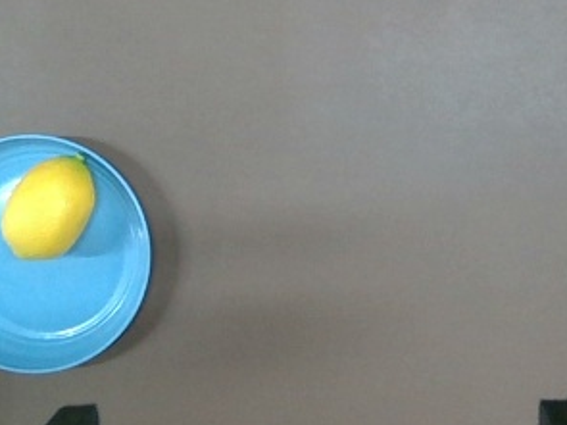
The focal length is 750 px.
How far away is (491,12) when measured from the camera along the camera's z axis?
1.974ft

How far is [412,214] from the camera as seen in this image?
2.060 feet

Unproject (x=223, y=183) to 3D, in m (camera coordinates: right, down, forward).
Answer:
(-0.050, -0.026, 0.648)

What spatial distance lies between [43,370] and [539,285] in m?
0.420

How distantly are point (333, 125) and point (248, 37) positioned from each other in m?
0.105

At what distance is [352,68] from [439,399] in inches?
11.46

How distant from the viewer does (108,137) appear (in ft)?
2.162

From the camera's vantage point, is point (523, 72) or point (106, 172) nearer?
point (523, 72)

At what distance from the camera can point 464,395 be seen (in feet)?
2.086

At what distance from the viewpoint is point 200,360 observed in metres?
0.665

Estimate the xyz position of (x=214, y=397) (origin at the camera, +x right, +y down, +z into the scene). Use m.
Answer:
(-0.057, 0.157, 0.667)

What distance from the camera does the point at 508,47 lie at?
0.602m

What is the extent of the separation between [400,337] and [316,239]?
11.0 cm

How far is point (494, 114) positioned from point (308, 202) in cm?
17.5

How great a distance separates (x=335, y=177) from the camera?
634 mm

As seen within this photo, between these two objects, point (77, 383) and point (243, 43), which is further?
point (77, 383)

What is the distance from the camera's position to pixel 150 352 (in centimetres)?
67.1

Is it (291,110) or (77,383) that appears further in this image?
(77,383)

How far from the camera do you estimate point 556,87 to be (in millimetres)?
600

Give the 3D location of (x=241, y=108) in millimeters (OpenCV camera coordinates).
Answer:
(-35, -89, 640)

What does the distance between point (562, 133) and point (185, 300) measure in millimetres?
352
